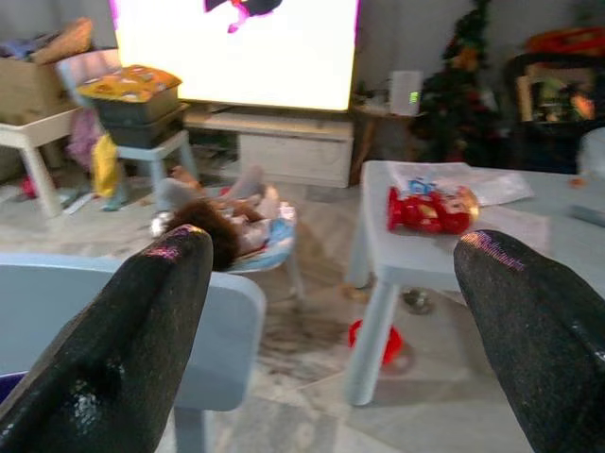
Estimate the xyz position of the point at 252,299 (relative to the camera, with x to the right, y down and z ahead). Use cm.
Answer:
(-5.4, 8.3, 40.9)

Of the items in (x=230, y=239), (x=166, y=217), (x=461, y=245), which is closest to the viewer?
(x=461, y=245)

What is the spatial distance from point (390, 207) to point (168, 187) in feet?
2.311

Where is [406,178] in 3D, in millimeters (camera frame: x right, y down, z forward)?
(275, -114, 1038)

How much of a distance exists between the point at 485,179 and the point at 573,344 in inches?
41.83

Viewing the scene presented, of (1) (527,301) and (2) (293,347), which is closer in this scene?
(1) (527,301)

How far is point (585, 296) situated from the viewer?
0.067 m

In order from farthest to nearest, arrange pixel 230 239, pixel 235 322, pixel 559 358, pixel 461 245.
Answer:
pixel 230 239 → pixel 235 322 → pixel 461 245 → pixel 559 358

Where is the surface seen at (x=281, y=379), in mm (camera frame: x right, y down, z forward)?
(-59, 421, 1023)

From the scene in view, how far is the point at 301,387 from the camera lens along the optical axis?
3.302ft

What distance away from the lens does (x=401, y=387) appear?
1015mm

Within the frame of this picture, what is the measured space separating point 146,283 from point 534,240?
0.916 meters

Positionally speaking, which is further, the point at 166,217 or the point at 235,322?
the point at 166,217

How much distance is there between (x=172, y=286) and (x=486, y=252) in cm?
6.9

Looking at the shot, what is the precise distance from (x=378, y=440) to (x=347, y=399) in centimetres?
11.3

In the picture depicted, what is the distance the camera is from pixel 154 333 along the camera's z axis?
0.218 feet

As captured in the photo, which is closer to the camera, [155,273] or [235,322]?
[155,273]

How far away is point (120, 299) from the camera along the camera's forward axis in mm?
64

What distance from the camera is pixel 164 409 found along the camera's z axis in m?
0.075

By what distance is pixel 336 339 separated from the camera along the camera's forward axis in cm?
114.1

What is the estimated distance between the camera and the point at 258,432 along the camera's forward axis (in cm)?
90.7

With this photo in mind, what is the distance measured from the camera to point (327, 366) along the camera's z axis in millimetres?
1061
